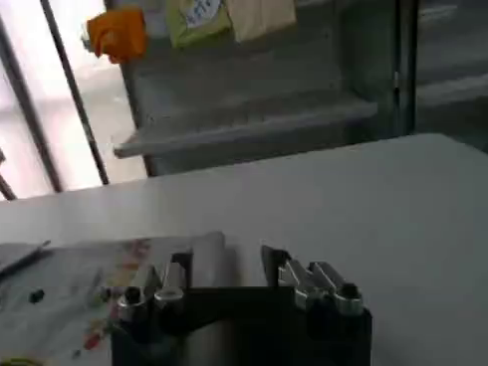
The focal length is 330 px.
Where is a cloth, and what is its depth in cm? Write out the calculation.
Pixel: (196, 17)
Endpoints: (167, 23), (230, 23)
Size in the image = 230 − 167 = 63 px
Real size ≈ 19.2 cm
Depth = focal length × real size / size in the image = 330 × 19.2 / 63 = 100.6 cm
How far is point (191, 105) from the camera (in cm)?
145.9
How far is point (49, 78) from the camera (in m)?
1.70
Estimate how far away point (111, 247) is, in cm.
37.4
